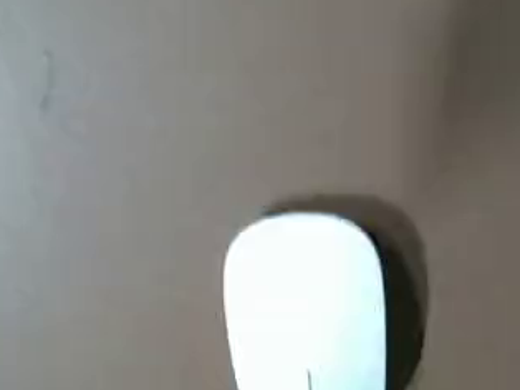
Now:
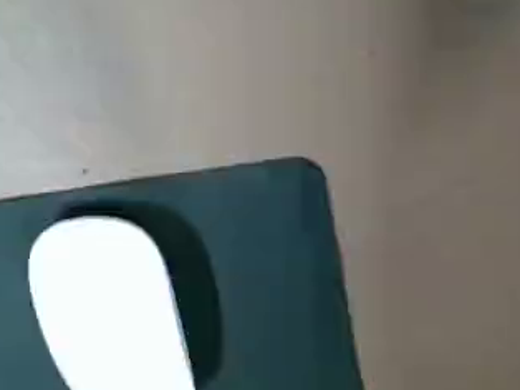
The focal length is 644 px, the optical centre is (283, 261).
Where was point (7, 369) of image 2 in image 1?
out of view
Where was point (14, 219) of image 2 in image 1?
out of view
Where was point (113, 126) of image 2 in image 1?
out of view
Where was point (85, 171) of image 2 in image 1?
out of view
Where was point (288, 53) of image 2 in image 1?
out of view
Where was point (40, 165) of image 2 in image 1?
out of view
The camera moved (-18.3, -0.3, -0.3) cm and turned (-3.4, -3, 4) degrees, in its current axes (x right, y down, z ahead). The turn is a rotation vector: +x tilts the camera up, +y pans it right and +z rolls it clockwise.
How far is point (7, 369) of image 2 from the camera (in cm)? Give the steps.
In image 1: out of view, so can't triangulate
Depth by eye ≈ 31.8 cm
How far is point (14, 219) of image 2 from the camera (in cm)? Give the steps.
In image 1: out of view, so can't triangulate
Depth by eye ≈ 26.2 cm
